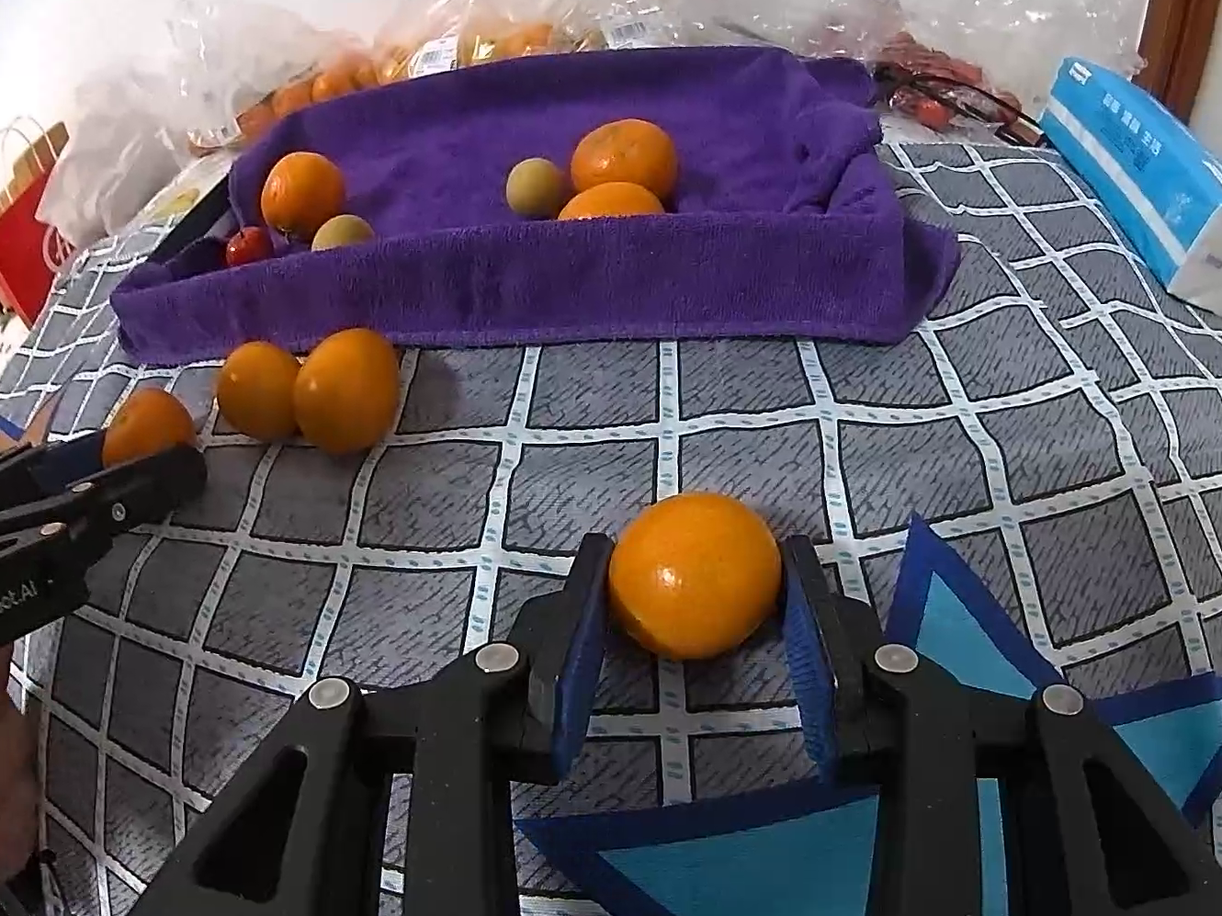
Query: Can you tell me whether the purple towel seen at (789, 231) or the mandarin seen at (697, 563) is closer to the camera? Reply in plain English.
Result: the mandarin
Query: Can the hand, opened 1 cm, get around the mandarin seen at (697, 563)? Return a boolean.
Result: False
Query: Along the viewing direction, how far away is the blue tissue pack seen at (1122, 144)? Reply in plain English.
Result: It's about 20.1 cm away.
